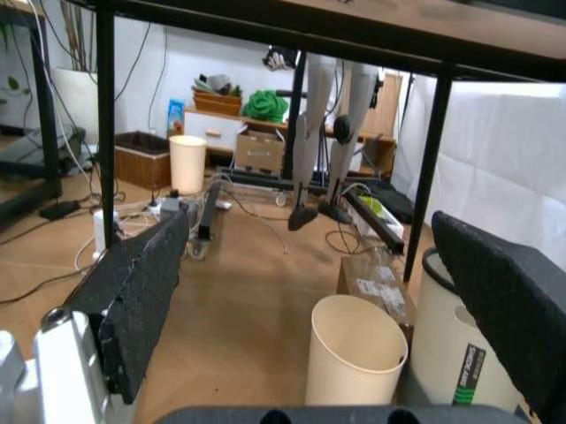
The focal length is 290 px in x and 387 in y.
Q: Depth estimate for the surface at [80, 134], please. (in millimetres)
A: Around 2007 millimetres.
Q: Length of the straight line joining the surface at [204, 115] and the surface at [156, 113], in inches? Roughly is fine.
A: Somewhere around 22 inches.
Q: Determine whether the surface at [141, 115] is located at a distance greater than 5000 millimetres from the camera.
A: No
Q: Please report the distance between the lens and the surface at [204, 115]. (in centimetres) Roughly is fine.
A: Around 225 centimetres.
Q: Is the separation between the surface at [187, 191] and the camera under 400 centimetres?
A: Yes
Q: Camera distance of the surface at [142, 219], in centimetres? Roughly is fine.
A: Maybe 155 centimetres.
